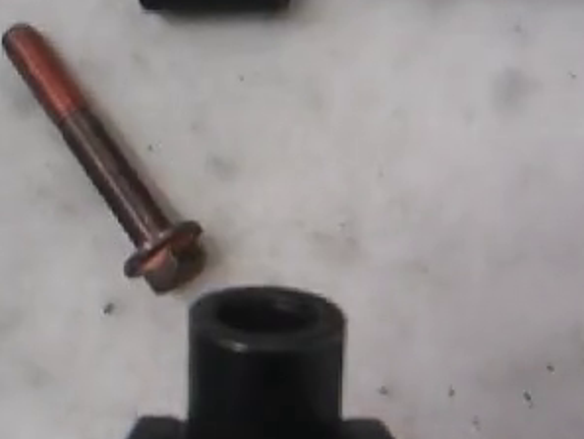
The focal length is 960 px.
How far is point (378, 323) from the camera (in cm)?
21.7
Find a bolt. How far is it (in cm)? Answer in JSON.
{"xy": [170, 258], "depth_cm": 21.3}
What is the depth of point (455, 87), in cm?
21.9
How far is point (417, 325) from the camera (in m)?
0.216
